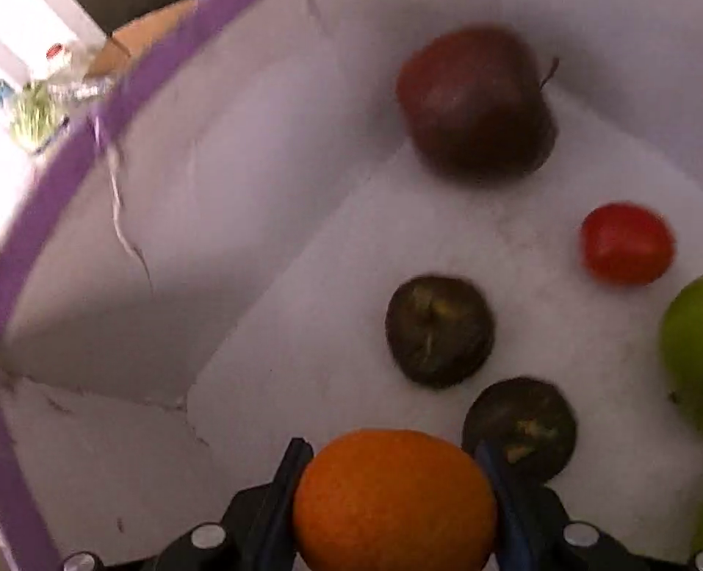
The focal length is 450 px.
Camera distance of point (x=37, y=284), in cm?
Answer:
about 11.1 cm
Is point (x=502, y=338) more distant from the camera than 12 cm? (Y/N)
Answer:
Y
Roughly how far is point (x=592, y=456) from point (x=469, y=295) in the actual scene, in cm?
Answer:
about 7.9 cm
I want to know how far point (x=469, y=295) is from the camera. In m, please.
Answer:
about 0.156 m
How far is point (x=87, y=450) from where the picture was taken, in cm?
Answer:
about 11.7 cm
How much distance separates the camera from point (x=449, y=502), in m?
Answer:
about 0.080 m
